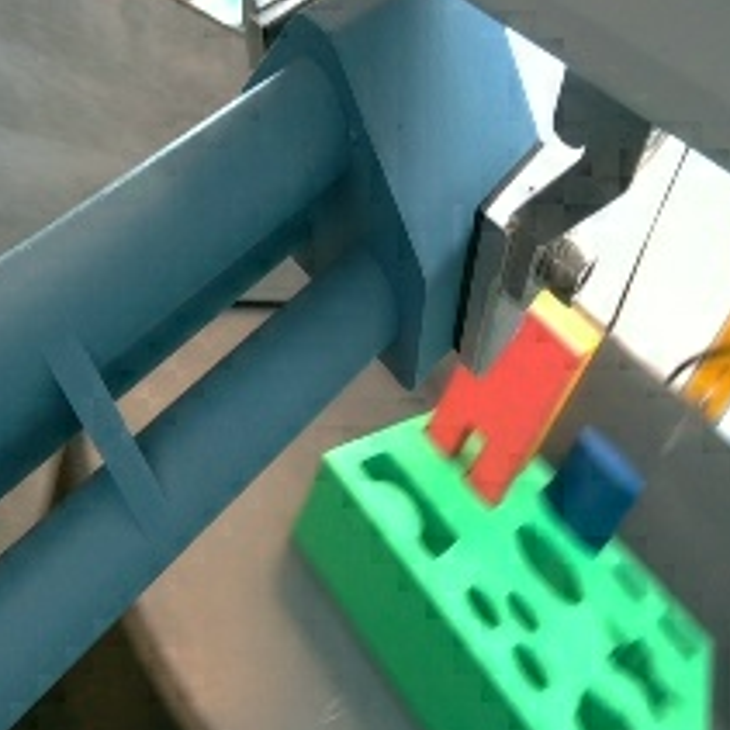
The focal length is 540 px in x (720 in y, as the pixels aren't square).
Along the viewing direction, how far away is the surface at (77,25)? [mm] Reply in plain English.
Measured from the camera, the surface at (77,25) is 387 mm away.
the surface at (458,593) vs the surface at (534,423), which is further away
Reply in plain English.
When the surface at (458,593) and the surface at (534,423) are compared by camera distance, the farther is the surface at (534,423).
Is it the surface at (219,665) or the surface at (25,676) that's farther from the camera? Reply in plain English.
Looking at the surface at (219,665) and the surface at (25,676), the one further back is the surface at (219,665).
